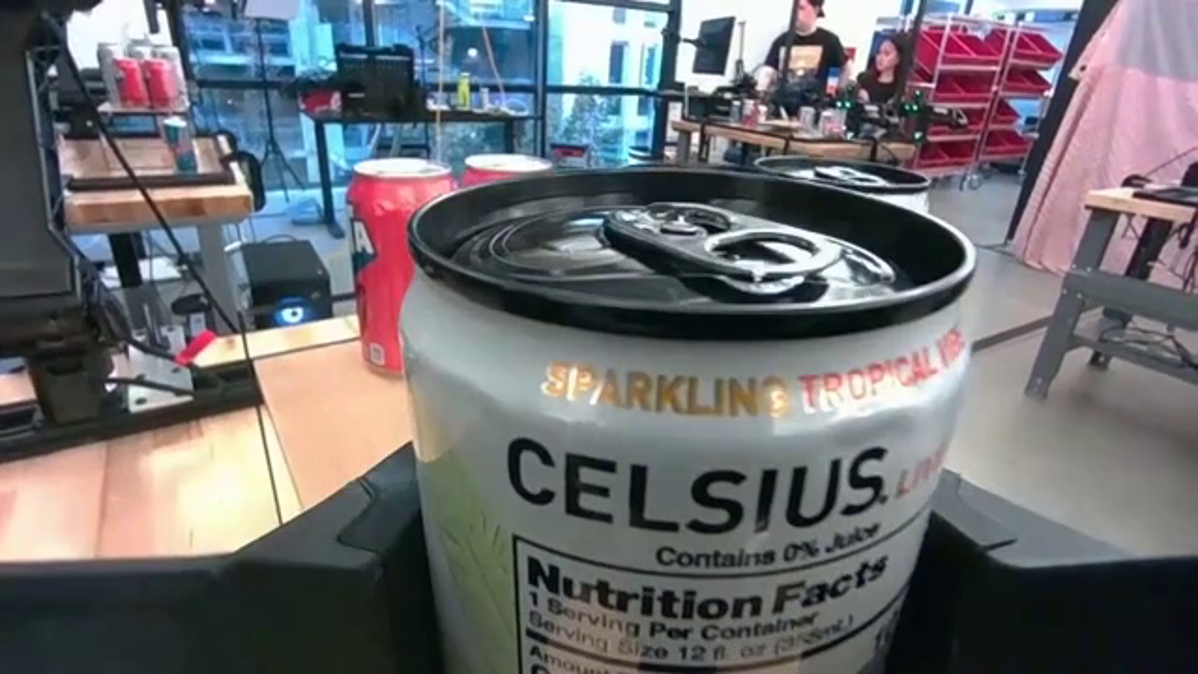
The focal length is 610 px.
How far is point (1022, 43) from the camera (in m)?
5.250
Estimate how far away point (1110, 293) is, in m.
2.186
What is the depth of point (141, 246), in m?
2.633
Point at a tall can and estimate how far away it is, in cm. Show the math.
Position in the image: (397, 186)
Edge pixels: (361, 329), (409, 160)
Span in pixels = √((409 - 361)² + (329 - 160)²) = 176 px
Real span ≈ 10.2 cm
Distance = focal length × real span / span in pixels = 610 × 10.2 / 176 = 35.4 cm
